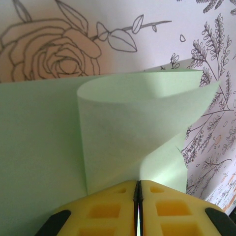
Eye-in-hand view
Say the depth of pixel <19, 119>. The camera is 4.9 cm from pixel <19, 119>.
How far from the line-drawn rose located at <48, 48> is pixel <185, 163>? The distance is about 10.9 cm.
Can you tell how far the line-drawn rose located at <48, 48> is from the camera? That's 4.7 cm.
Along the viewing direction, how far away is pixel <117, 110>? Approximately 6.4 cm.
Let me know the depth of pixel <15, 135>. It's about 5.0 cm away.
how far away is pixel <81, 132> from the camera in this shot The depth is 6.2 cm.
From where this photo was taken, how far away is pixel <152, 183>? Around 8.2 cm.
